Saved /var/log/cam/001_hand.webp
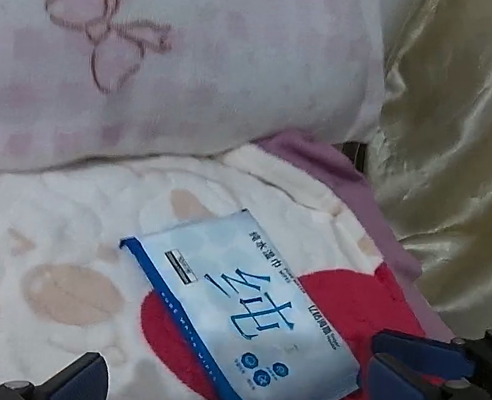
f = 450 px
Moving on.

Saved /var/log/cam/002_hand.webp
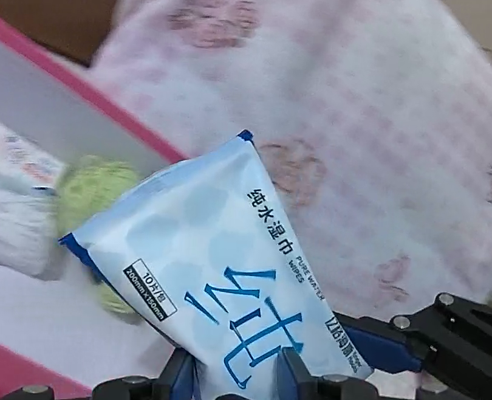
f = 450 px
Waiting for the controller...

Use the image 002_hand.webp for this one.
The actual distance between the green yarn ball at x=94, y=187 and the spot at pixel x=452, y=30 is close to 40.7 cm.
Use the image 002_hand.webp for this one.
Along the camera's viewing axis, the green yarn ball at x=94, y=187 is 32.7 cm out.
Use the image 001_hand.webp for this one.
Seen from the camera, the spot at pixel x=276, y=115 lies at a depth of 31.0 cm.
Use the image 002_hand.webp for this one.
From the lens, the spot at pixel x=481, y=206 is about 53.9 cm away.
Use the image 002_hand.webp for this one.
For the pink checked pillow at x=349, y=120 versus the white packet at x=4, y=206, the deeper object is the pink checked pillow.
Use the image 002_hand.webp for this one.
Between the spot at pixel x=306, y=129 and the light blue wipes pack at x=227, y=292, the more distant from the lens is the spot at pixel x=306, y=129.
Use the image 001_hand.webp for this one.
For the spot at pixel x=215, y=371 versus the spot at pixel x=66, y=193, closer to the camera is the spot at pixel x=215, y=371.
